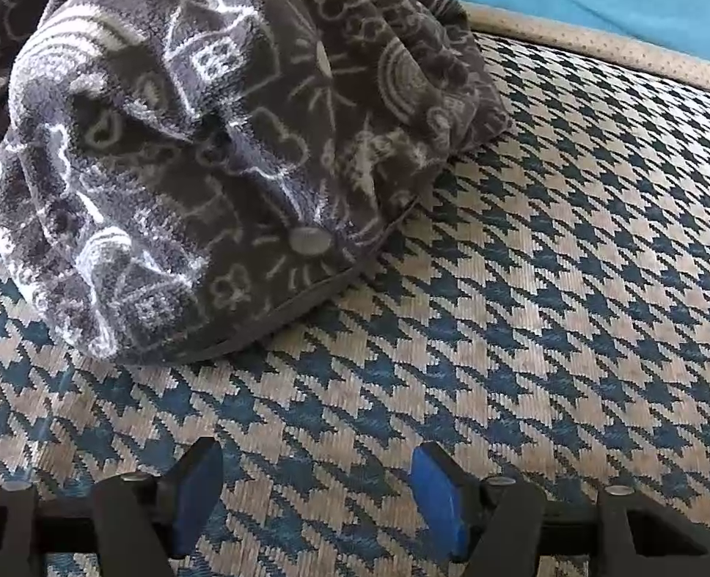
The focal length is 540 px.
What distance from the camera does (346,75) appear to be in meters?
0.20

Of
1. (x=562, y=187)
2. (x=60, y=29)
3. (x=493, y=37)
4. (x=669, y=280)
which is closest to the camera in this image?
(x=60, y=29)

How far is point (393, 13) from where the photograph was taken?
219 millimetres

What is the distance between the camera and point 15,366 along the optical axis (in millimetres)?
184

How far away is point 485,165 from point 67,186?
0.20 meters

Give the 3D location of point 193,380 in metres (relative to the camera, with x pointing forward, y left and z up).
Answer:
(0.189, 0.058, -0.033)

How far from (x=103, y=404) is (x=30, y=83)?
0.389ft

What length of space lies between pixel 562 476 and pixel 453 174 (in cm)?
15.6

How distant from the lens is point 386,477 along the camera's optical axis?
0.556 feet

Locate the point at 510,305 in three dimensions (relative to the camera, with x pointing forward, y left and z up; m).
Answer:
(0.219, -0.064, -0.006)

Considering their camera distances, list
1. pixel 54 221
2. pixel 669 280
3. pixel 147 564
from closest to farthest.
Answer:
1. pixel 147 564
2. pixel 54 221
3. pixel 669 280

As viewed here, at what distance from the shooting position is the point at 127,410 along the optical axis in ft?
0.58

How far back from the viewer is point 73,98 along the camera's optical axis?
6.28 inches

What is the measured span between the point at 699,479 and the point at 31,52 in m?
0.29

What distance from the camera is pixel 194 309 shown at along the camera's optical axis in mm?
175

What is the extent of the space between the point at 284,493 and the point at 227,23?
0.15 metres

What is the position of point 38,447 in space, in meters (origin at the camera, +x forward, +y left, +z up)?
(0.163, 0.110, -0.055)

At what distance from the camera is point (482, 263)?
0.23 meters

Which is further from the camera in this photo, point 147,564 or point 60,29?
point 60,29

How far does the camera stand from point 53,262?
0.19 metres

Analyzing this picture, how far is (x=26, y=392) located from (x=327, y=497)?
119 mm

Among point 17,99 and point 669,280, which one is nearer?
point 17,99
